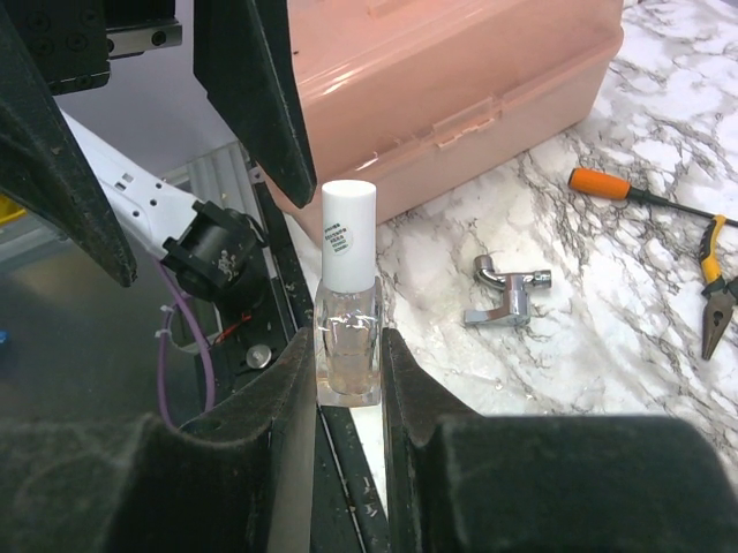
direct distance the surface at (721, 439)–the surface at (59, 186)	5.4 inches
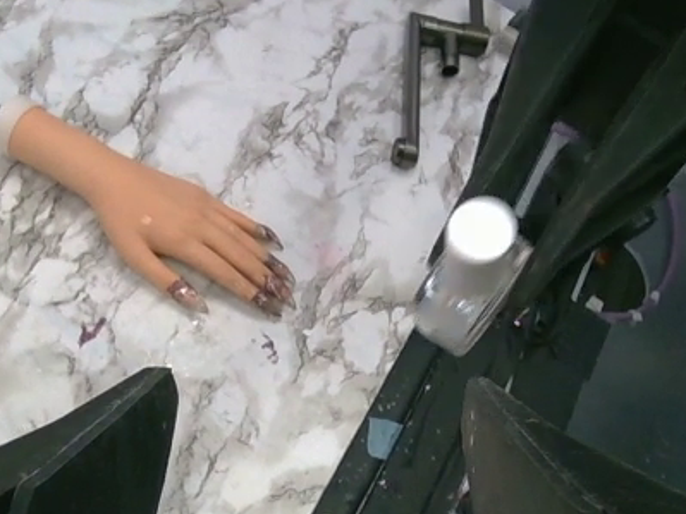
direct distance the surface at (174, 91)–the surface at (334, 191)	6.8 inches
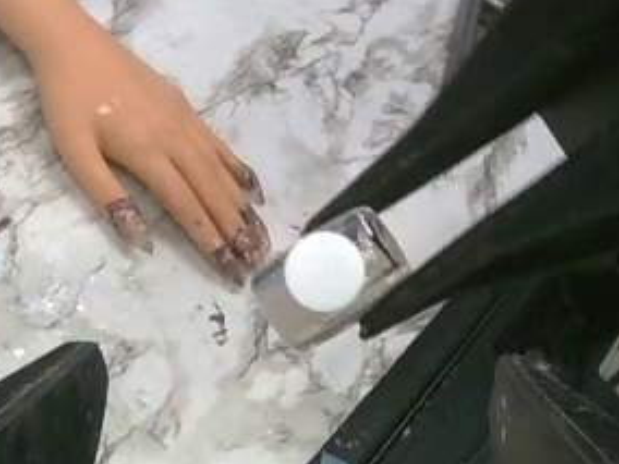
direct distance the surface at (175, 22)–the surface at (602, 160)	17.6 inches
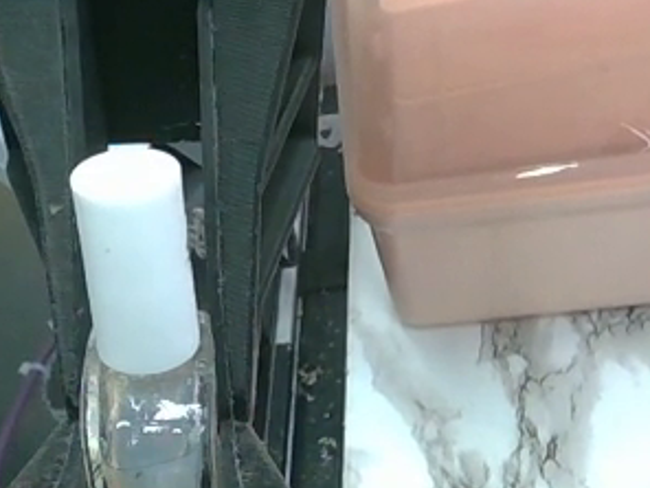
direct distance the surface at (86, 350)–the surface at (323, 480)	13.2 inches
